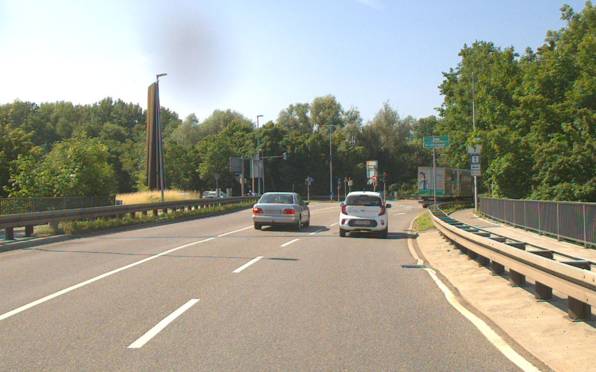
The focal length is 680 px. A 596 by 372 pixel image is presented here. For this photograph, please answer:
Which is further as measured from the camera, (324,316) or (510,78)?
(510,78)

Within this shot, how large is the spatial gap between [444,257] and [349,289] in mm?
4940

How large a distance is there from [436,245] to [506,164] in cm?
1786

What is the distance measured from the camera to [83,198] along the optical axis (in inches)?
1153

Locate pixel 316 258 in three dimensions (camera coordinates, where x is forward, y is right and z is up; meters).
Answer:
(15.18, 0.41, -1.55)

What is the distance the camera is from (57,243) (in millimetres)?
18518

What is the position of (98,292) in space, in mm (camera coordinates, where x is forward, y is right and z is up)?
(9912, -2896, -1478)

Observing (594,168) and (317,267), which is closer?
(317,267)

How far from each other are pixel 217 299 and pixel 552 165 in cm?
2413

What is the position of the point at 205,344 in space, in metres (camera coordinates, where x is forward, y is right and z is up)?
(6.71, -0.91, -1.49)

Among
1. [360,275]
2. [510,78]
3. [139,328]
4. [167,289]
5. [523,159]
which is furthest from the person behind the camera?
[510,78]

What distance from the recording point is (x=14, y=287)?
34.3 ft

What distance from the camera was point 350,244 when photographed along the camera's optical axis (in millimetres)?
19358

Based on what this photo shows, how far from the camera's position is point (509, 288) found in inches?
379

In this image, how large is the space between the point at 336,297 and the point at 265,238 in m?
11.7

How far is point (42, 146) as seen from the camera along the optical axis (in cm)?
3490

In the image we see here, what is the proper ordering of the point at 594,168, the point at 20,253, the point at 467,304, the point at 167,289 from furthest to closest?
the point at 594,168 > the point at 20,253 > the point at 167,289 > the point at 467,304

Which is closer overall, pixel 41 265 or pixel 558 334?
pixel 558 334

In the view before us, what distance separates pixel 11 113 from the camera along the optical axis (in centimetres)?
3359

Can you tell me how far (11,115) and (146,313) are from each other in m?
28.4

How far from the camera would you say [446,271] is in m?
12.3

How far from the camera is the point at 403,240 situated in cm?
2091

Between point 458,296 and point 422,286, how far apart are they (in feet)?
4.44
